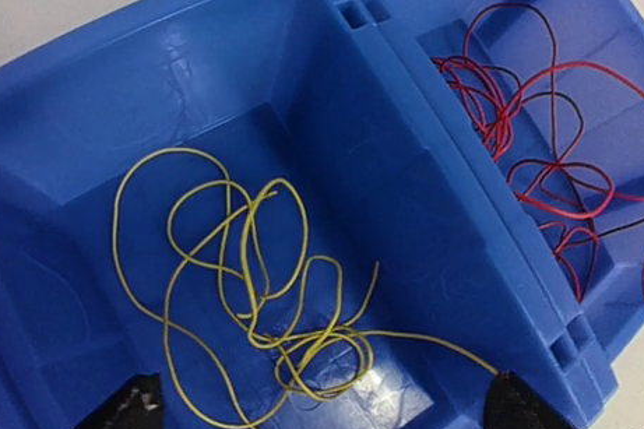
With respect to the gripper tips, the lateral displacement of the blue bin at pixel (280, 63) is 21 millimetres left.
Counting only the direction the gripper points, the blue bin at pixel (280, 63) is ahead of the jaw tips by 154 millimetres.
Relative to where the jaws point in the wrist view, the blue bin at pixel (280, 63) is 35 millimetres up.
